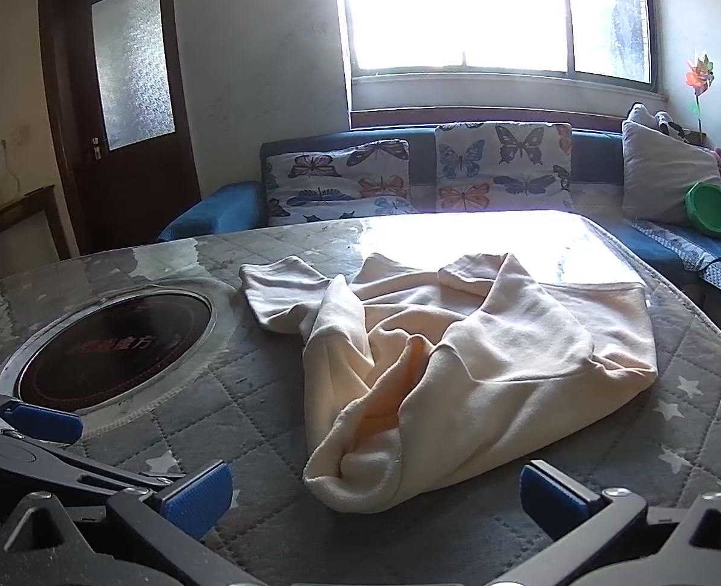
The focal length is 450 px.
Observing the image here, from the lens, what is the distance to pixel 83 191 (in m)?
2.25

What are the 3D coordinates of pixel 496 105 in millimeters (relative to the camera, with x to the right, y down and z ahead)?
(795, -1147, 2415)

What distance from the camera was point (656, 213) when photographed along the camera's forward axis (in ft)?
5.45

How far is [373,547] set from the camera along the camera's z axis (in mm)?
181

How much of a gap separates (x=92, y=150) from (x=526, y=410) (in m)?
2.84

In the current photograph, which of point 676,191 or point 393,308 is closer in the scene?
point 393,308

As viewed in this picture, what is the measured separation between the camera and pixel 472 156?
1786 millimetres

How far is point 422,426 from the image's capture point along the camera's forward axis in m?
0.20

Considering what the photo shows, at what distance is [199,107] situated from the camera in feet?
6.41

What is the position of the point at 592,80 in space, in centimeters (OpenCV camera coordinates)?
(149.1, -147.0, 240.5)

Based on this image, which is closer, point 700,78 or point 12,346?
point 12,346

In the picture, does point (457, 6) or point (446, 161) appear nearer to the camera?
point (446, 161)

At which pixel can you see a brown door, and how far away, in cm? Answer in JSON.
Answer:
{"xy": [130, 98], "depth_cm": 222.5}

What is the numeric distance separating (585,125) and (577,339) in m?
2.51

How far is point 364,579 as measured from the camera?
166 millimetres

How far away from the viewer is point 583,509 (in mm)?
82

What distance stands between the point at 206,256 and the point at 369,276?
0.929ft

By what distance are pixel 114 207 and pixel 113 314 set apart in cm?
226.0
